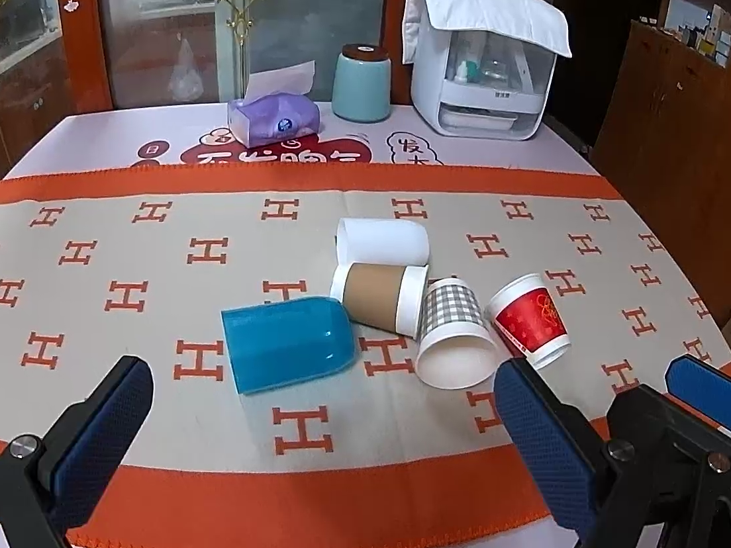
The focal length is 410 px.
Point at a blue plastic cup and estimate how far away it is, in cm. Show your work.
Position in the image: (286, 345)
Endpoints: (227, 354), (353, 329)
Apparent span = √((353 − 227)² + (354 − 329)²) = 128 px
Real span ≈ 10.6 cm
Depth = focal length × real span / apparent span = 410 × 10.6 / 128 = 34.0 cm
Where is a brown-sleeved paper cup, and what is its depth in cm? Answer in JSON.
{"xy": [381, 297], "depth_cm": 34.6}
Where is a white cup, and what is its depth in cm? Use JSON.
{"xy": [382, 242], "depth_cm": 40.2}
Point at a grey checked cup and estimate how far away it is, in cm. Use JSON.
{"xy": [453, 340], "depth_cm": 30.8}
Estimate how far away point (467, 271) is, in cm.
44.9
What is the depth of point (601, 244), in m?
0.501
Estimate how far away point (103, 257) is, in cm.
43.7
